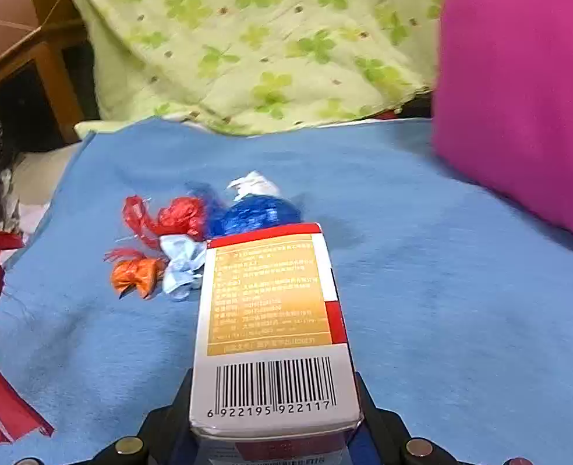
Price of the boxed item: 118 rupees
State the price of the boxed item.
118 rupees
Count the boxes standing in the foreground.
There is one box in the foreground.
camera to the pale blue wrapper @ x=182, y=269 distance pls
325 mm
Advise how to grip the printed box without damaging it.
Hold it by its opposite sides with gentle, even pressure so it doesn't get crushed.
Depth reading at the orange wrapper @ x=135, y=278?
345 mm
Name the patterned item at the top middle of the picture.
Pale fabric with green flowers
